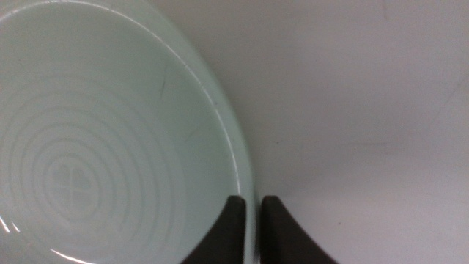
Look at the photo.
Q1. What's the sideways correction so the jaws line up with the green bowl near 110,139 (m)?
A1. Just about 0.063 m left.

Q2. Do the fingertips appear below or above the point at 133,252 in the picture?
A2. In the picture, the fingertips are above the point at 133,252.

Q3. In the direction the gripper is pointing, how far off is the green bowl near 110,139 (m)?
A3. Something like 0.039 m.

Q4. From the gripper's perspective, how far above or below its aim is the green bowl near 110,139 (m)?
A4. Nudge it 0.015 m up.

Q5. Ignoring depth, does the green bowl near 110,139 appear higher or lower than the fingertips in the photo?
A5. The green bowl near 110,139 is higher in the photo.

